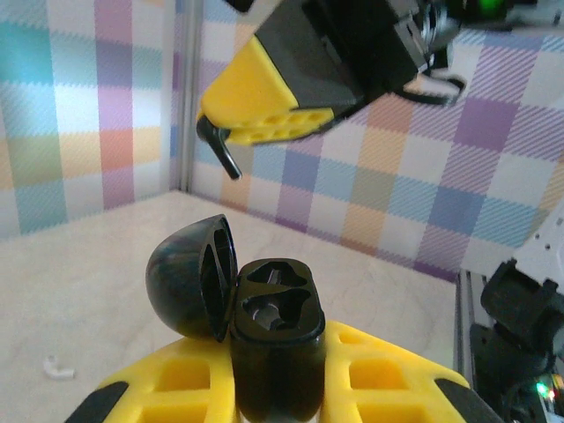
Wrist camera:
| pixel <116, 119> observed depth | 750 mm |
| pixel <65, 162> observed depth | 667 mm |
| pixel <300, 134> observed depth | 192 mm |
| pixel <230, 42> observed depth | 832 mm |
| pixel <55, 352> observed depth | 382 mm |
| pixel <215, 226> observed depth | 87 mm |
